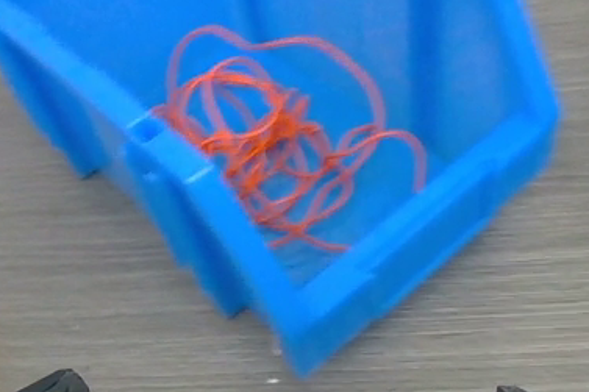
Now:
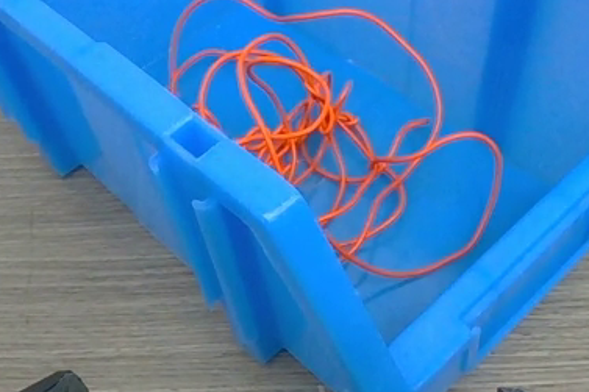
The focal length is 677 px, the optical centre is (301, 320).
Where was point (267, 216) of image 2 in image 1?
[188, 180]
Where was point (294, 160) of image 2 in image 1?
[263, 160]
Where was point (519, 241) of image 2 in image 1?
[412, 210]
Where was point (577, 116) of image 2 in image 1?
[479, 116]
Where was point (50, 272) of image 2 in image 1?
[69, 252]
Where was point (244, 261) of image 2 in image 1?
[193, 224]
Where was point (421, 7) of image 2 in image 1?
[360, 34]
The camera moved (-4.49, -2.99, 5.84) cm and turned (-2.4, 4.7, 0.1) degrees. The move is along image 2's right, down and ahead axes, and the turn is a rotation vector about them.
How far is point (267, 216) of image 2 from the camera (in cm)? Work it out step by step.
In image 1: (188, 180)
Lens distortion: small
With the camera's turn undone = (188, 180) rotated by (2.4, -4.7, -0.1) degrees = (128, 148)
Shift in x = 128 − 267 = -139 px
Pixels from centre = 128 − 301 = -173 px
Depth = (focal length × move right − pixels from centre × move ahead) / shift = (677 × (-4.49) − (-173) × 5.84) / (-139) = (-3039.73 − (-1010.32)) / (-139) = -2029.41 / (-139) = 14.6 cm
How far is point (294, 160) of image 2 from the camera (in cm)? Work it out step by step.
In image 1: (263, 160)
Lens distortion: small
With the camera's turn undone = (263, 160) rotated by (2.4, -4.7, -0.1) degrees = (206, 128)
Shift in x = 206 − 294 = -88 px
Pixels from centre = 206 − 301 = -95 px
Depth = (focal length × move right − pixels from centre × move ahead) / shift = (677 × (-4.49) − (-95) × 5.84) / (-88) = (-3039.73 − (-554.8)) / (-88) = -2484.93 / (-88) = 28.2 cm
